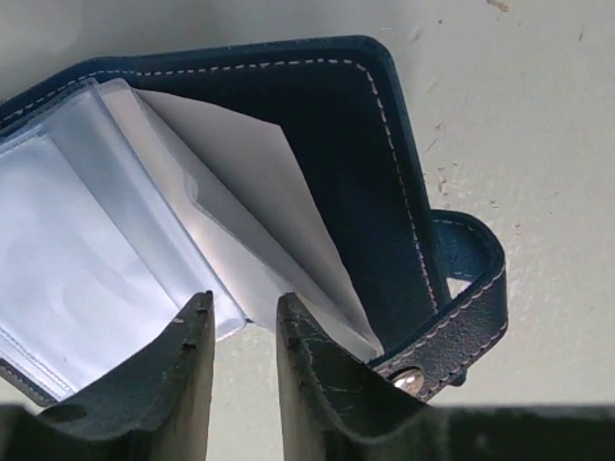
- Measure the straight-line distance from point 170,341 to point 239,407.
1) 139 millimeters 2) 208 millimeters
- 1
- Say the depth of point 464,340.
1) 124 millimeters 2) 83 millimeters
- 1
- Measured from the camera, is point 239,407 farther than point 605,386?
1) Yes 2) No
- 2
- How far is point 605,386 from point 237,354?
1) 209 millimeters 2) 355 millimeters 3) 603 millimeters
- 1
